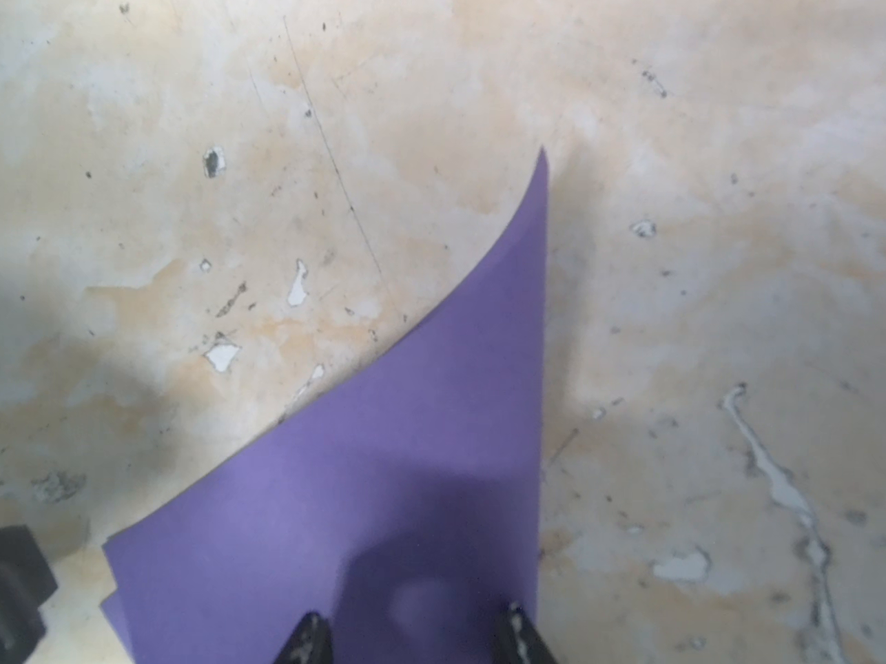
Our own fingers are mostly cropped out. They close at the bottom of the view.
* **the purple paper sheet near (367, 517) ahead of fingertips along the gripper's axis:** 1.4 cm.
